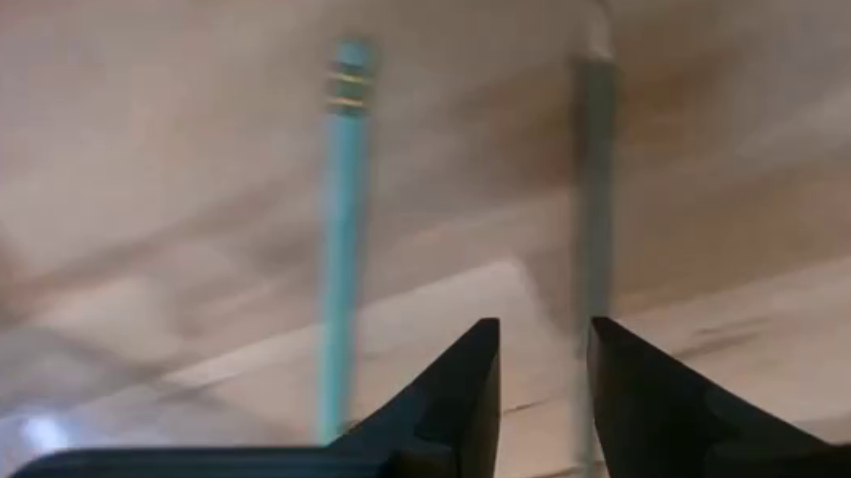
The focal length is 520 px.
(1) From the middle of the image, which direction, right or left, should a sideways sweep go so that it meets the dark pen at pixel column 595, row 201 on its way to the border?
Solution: Right
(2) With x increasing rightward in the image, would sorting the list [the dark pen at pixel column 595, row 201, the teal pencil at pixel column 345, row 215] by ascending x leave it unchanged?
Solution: No
